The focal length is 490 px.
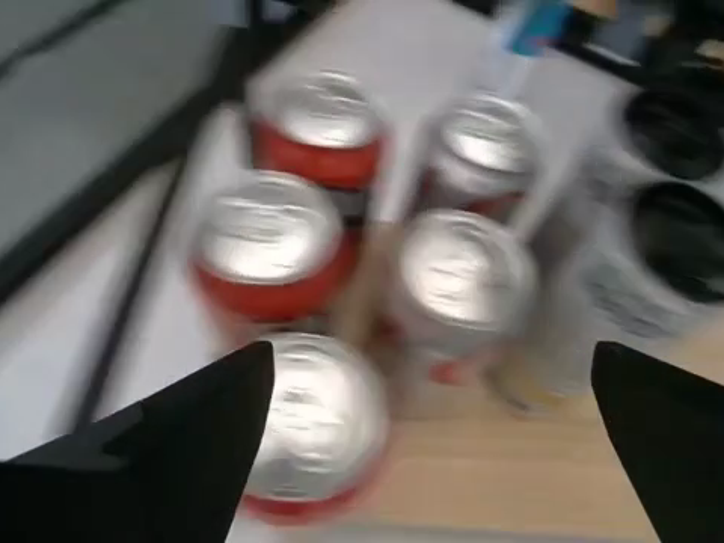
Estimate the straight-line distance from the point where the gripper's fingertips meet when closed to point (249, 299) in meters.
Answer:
0.10

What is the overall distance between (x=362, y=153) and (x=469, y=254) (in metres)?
0.07

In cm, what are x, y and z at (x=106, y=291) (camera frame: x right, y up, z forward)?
(-17.7, -1.4, 34.5)

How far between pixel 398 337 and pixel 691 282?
0.355 ft

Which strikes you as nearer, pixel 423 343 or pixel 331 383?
pixel 331 383

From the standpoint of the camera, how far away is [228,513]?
8.5cm

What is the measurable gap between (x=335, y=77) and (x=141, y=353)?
217mm

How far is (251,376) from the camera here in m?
0.09

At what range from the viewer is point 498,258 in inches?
7.68

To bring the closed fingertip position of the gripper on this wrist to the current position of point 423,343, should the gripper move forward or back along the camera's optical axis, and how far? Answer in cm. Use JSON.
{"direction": "forward", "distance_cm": 8.2}

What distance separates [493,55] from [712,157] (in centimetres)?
38.2

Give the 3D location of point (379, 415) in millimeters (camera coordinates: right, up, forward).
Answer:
(6, -49, 165)

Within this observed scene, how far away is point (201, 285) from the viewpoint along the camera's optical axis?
0.623 ft

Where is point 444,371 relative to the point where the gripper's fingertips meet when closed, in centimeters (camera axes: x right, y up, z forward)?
(2.0, -2.2, 9.6)

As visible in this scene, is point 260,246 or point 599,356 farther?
point 260,246

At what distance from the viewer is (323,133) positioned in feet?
0.72

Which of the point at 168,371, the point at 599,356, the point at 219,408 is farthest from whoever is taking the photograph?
the point at 168,371

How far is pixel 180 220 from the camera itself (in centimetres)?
37.9

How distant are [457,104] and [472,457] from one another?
191 millimetres

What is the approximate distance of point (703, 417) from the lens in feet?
0.23

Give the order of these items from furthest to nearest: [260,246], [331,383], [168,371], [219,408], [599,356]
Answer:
[168,371] → [260,246] → [331,383] → [599,356] → [219,408]

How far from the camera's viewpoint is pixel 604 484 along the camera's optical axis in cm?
27.1

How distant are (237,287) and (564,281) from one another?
0.14 metres

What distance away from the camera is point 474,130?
23.2 centimetres

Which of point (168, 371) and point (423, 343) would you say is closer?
point (423, 343)

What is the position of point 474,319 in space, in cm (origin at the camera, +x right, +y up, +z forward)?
(4.3, -1.8, 18.3)

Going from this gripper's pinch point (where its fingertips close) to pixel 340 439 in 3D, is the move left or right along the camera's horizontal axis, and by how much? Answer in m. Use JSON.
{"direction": "left", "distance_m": 0.022}
